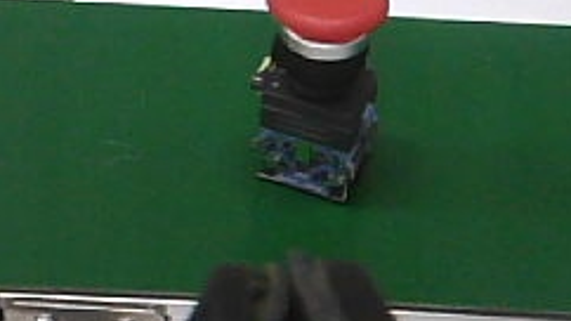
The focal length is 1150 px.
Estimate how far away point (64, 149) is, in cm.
40.6
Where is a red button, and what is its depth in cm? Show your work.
Pixel: (333, 3)
Endpoints: (267, 2), (388, 2)
Apparent size = 388 − 267 = 121 px
Real size ≈ 3.7 cm
Depth = focal length × real size / apparent size = 1150 × 3.7 / 121 = 35.2 cm
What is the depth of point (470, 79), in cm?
44.6
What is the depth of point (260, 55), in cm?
45.1
